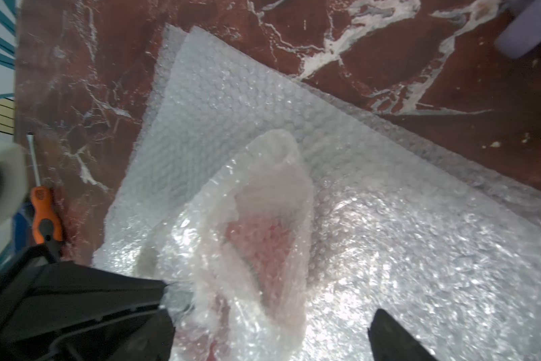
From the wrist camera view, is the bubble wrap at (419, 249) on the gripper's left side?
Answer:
No.
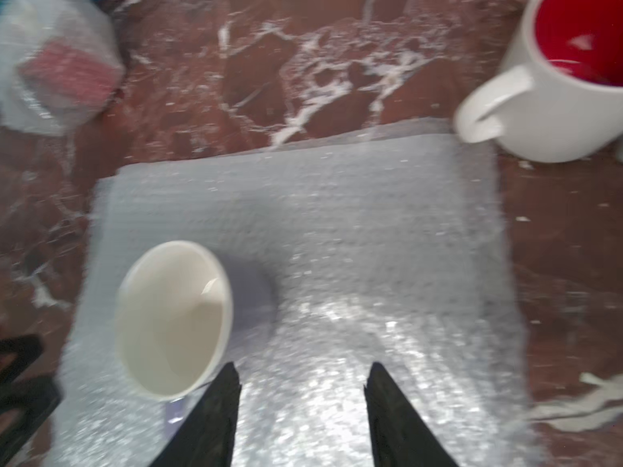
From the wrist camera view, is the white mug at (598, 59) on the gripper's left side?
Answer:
No.
